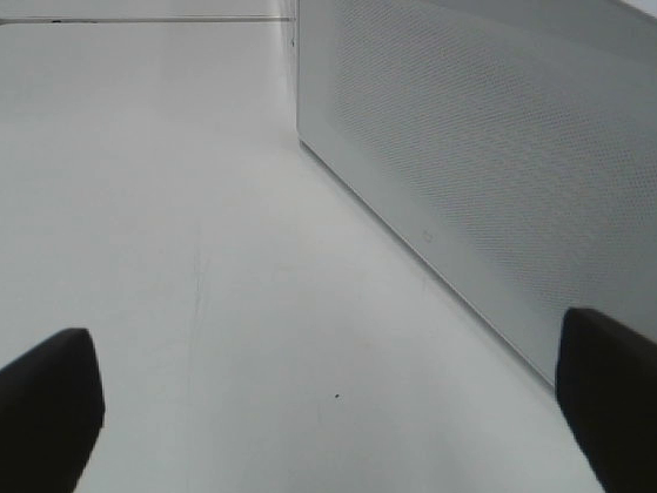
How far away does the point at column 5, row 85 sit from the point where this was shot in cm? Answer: 59.2
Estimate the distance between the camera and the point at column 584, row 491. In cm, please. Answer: 36.1
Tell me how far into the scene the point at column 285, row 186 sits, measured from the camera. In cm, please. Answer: 51.5
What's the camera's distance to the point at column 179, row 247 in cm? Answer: 46.7
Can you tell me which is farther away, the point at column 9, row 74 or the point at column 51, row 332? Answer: point at column 9, row 74
